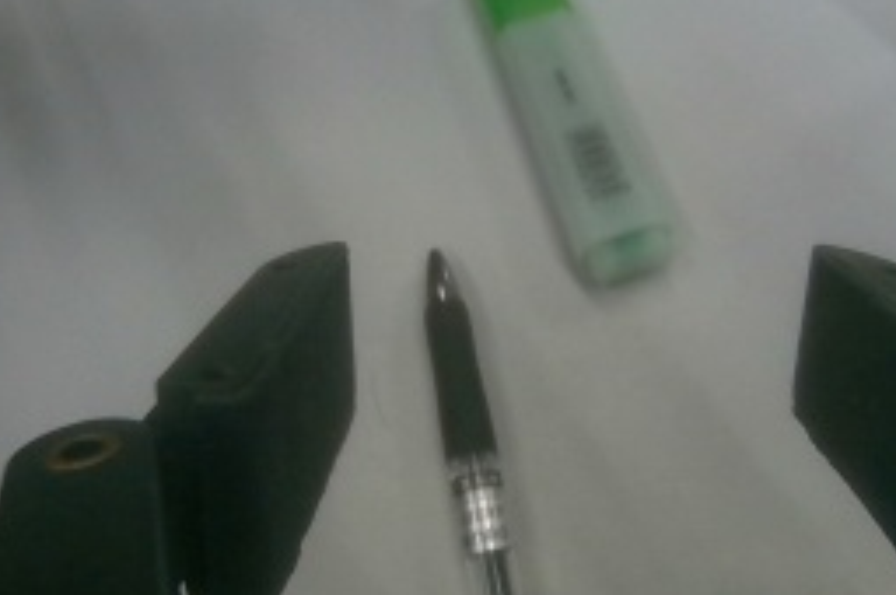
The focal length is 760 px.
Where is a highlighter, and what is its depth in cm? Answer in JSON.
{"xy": [596, 176], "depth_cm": 19.4}
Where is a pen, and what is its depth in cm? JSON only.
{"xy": [463, 407], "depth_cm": 17.4}
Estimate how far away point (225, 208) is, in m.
0.22
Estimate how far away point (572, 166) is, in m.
0.20
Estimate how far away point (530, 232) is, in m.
0.21
